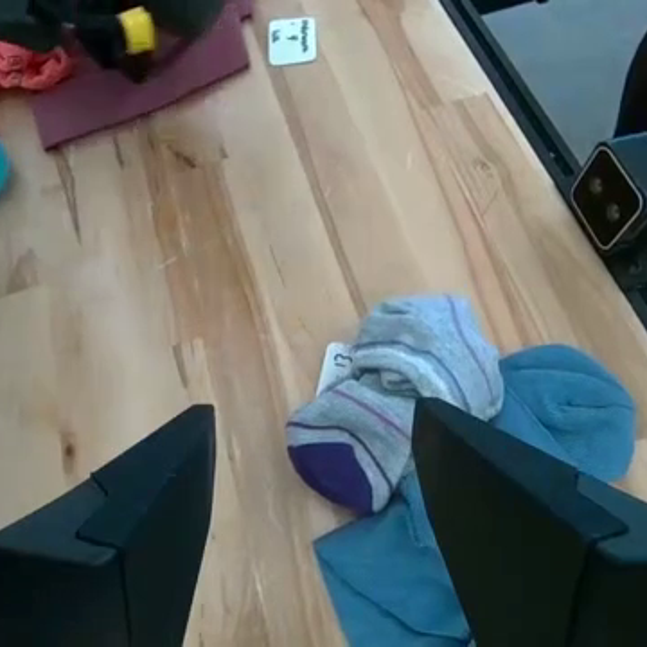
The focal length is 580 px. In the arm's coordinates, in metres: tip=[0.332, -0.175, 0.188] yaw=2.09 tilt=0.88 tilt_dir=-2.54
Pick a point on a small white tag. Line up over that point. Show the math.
Small white tag: pixel (292, 33)
Where the gripper would land: (331, 572)
Offset right in the picture: about -0.009 m
Offset up in the picture: about 0.381 m
Picture right, in the arm's axes = (cos(yaw), sin(yaw)) = (cos(2.09), sin(2.09)) = (-0.496, 0.868)
Picture up, in the arm's axes = (-sin(yaw), cos(yaw)) = (-0.868, -0.496)
Move = offset right * picture right + offset up * picture up = -0.009 * (-0.496, 0.868) + 0.381 * (-0.868, -0.496) = (-0.326, -0.197) m
New position = tip + move = (0.332, -0.175) + (-0.326, -0.197) = (0.006, -0.372) m
Distance to move = sqrt((-0.326)^2 + (-0.197)^2) = 0.381 m
Lined up before the move (within 0.02 m)? 0.381 >= 0.02, so no
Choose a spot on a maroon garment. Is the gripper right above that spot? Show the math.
Maroon garment: pixel (96, 99)
Where the gripper would land: (331, 572)
Offset right in the picture: about -0.156 m
Offset up in the picture: about 0.328 m
Picture right, in the arm's axes = (cos(yaw), sin(yaw)) = (cos(2.09), sin(2.09)) = (-0.496, 0.868)
Picture up, in the arm's axes = (-sin(yaw), cos(yaw)) = (-0.868, -0.496)
Move = offset right * picture right + offset up * picture up = -0.156 * (-0.496, 0.868) + 0.328 * (-0.868, -0.496) = (-0.207, -0.298) m
New position = tip + move = (0.332, -0.175) + (-0.207, -0.298) = (0.125, -0.473) m
Distance to move = sqrt((-0.207)^2 + (-0.298)^2) = 0.363 m
Lined up (within 0.02 m)? 0.363 >= 0.02, so no
